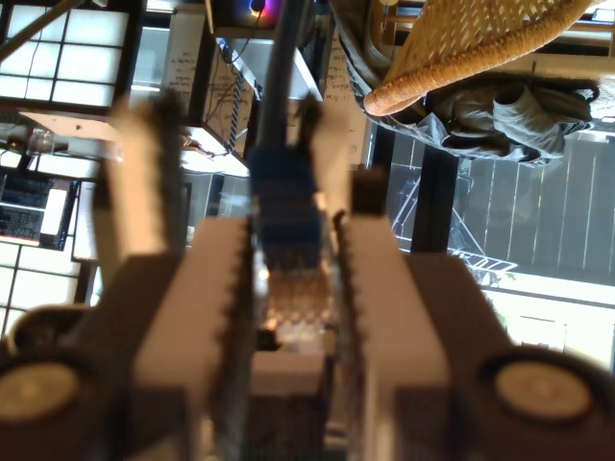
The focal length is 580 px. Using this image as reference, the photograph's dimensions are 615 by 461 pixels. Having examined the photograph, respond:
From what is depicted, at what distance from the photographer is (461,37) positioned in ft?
3.46

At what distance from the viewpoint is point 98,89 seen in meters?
2.46

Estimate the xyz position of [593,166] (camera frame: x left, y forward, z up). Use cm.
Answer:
(-158.2, 324.3, 37.2)

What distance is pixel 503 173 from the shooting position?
331.9 cm

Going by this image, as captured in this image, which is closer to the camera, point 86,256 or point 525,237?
point 86,256

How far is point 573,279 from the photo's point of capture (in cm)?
319.4

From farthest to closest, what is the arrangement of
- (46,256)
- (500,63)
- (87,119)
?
(46,256) → (87,119) → (500,63)

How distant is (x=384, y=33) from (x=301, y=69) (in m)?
0.33

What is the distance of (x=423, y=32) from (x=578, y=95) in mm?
940

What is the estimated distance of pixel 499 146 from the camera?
2.05m

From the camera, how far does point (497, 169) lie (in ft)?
10.92

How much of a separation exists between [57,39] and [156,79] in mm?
465

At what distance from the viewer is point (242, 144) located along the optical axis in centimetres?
228.6

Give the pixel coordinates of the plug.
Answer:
[285,206]

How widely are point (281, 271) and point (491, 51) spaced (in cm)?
101.9

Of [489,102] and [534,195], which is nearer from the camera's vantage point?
[489,102]

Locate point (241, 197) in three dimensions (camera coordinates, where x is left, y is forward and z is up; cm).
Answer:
(29.5, 270.3, 17.1)

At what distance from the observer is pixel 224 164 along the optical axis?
204.2cm
